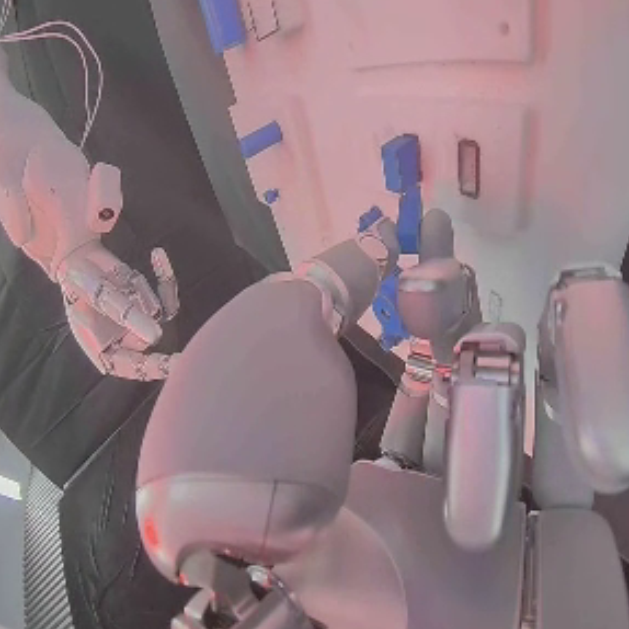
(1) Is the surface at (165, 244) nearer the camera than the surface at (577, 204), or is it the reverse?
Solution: That would be the surface at (577, 204).
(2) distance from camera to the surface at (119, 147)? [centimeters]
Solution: 91.3 cm or so.
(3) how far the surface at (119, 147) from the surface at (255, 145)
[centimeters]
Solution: Straight line: 101.0 cm.
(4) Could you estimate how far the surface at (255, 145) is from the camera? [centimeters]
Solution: Its depth is about 24.3 cm.
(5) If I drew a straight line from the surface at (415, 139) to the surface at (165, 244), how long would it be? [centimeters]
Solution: roughly 127.8 cm
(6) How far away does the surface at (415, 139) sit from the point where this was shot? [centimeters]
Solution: It's roughly 14.0 cm from the lens.
